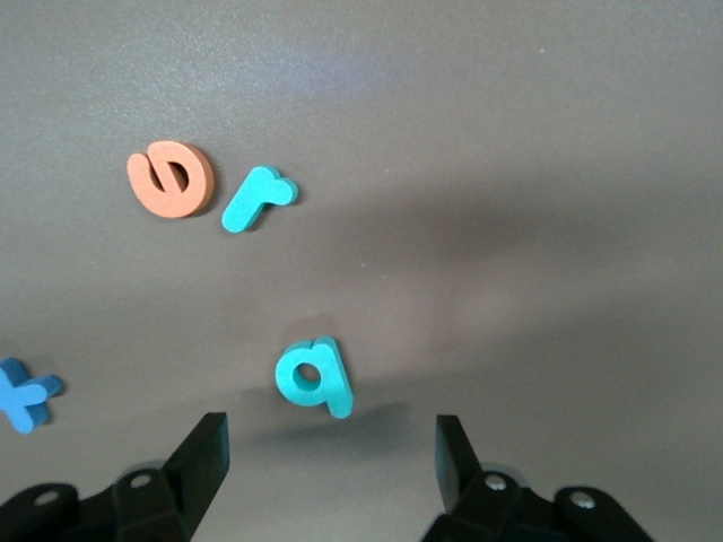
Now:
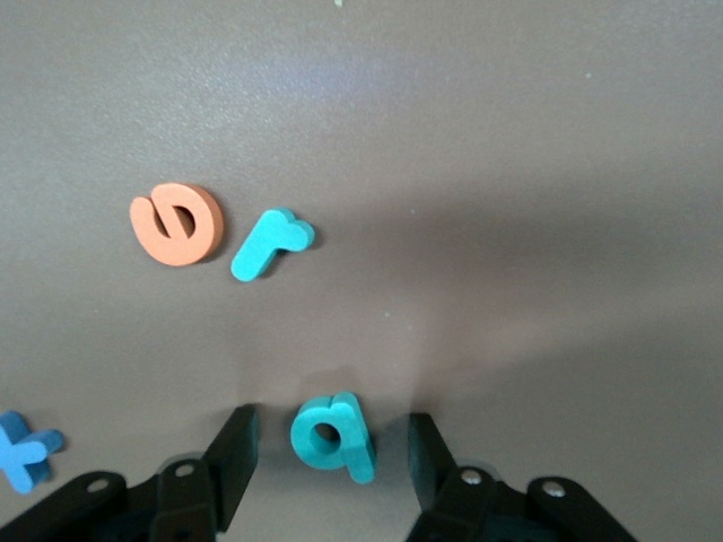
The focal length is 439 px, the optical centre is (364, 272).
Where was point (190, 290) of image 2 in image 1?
[182, 242]
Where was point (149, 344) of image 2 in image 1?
[144, 294]
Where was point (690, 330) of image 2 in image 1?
[627, 279]
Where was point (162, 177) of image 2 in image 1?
[156, 136]
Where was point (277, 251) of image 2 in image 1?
[264, 205]
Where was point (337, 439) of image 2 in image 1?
[317, 378]
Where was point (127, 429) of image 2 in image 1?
[122, 374]
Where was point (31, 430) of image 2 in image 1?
[30, 375]
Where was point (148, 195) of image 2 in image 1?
[144, 152]
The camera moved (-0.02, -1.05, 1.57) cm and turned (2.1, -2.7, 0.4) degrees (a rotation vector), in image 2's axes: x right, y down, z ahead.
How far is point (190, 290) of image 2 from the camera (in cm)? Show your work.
Match in image 1: (182, 242)
Lens distortion: small
Without the rotation = (182, 242) rotated by (-2.1, 2.7, -0.4) degrees = (206, 260)
Disparity in y = 260 - 290 = -30 px
Pixels from centre = 260 - 272 = -12 px
Depth = (focal length × move down - pixels from centre × move ahead) / disparity = (439 × (-1.05) - (-12) × 1.57) / (-30) = (-460.95 - (-18.84)) / (-30) = -442.11 / (-30) = 14.7 cm
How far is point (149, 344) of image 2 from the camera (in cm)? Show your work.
Match in image 1: (144, 294)
Lens distortion: small
Without the rotation = (144, 294) rotated by (-2.1, 2.7, -0.4) degrees = (169, 311)
Disparity in y = 311 - 344 = -33 px
Pixels from centre = 311 - 272 = 39 px
Depth = (focal length × move down - pixels from centre × move ahead) / disparity = (439 × (-1.05) - 39 × 1.57) / (-33) = (-460.95 - 61.23) / (-33) = -522.18 / (-33) = 15.8 cm
